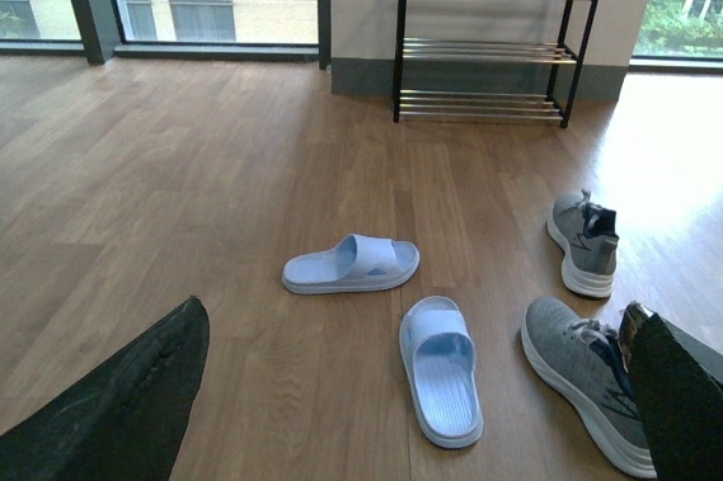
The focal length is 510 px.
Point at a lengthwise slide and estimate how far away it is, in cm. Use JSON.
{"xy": [440, 371], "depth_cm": 66.7}
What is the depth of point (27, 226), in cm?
98.2
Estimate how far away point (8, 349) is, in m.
0.720
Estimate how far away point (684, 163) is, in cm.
123.8
